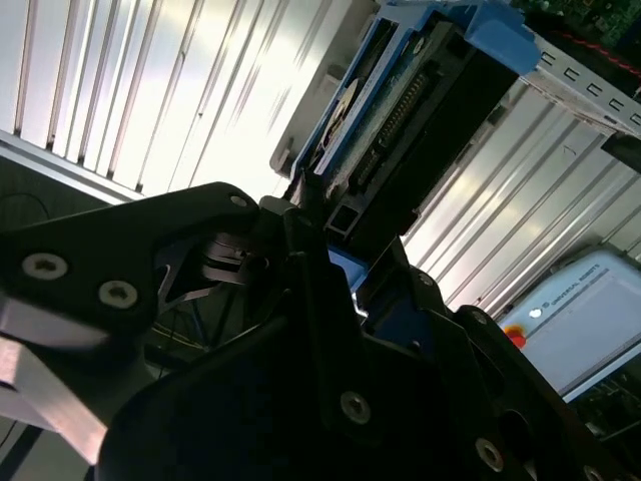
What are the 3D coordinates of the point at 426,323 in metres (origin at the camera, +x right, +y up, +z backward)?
(0.027, -0.021, -0.100)

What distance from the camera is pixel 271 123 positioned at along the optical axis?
1.592 ft

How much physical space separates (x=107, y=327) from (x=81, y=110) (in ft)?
1.72

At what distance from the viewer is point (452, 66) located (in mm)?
100

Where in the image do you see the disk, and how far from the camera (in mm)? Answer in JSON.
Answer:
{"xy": [401, 120], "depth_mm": 109}

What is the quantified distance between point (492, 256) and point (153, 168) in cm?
48.4

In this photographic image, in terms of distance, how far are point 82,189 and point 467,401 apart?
58.9cm

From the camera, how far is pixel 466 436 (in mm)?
70

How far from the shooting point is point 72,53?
1.480ft

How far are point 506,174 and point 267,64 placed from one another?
0.33 metres

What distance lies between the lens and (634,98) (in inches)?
11.57

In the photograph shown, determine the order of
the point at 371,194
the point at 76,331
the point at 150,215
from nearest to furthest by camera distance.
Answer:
the point at 76,331 < the point at 150,215 < the point at 371,194

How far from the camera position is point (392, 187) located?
11.5cm

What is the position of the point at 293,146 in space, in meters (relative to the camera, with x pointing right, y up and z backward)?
(-0.030, 0.113, -0.492)

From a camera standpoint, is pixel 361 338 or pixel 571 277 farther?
pixel 571 277

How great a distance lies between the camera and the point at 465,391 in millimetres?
80

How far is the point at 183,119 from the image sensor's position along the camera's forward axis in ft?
1.60

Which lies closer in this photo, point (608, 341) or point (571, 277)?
point (571, 277)
